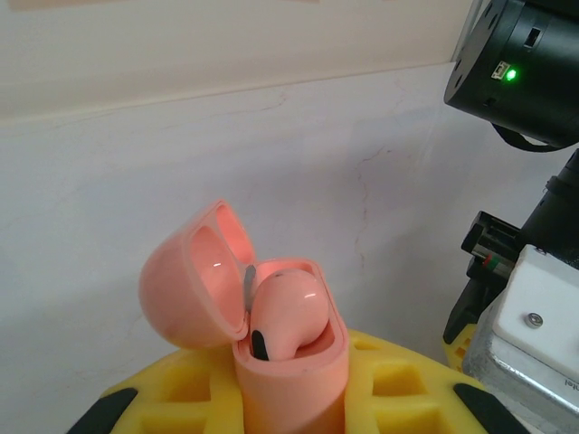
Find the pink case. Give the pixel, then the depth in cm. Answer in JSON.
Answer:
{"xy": [291, 384], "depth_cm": 5.6}

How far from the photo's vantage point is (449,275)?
1.004 ft

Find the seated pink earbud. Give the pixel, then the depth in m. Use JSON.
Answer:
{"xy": [287, 311], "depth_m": 0.062}

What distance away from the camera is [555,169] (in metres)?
0.456

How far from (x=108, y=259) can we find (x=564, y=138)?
307mm

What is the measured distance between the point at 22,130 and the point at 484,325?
1.636ft

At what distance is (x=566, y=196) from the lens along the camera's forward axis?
0.174 meters

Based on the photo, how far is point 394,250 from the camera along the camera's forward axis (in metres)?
0.321

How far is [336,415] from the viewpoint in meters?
0.062

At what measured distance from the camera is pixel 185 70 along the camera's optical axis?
0.515 meters

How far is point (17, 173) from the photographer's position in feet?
1.166

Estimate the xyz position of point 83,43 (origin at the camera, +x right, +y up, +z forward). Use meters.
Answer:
(-0.254, 0.210, 0.432)

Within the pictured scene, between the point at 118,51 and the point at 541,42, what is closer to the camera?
the point at 541,42

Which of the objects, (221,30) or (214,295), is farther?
(221,30)

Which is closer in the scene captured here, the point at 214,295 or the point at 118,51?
the point at 214,295

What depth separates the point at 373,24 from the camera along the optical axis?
63.4cm

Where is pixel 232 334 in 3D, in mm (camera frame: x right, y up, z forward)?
(-10, -20, 59)

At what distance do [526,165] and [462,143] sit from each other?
3.28 inches

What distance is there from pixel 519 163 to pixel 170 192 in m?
0.433
